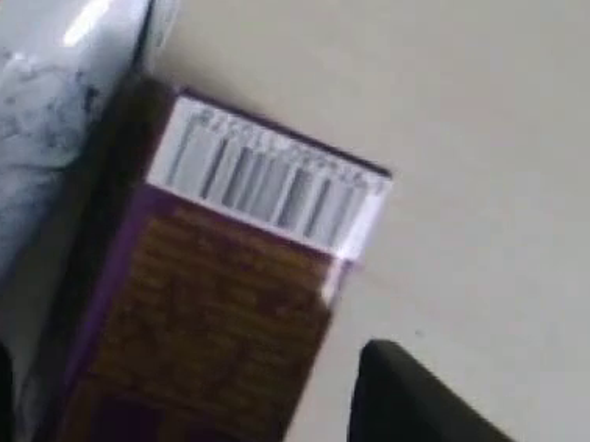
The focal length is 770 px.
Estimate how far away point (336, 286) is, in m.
0.092
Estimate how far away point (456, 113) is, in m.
0.148
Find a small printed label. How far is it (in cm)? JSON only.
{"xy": [247, 171], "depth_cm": 9.0}
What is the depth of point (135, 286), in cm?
9.2
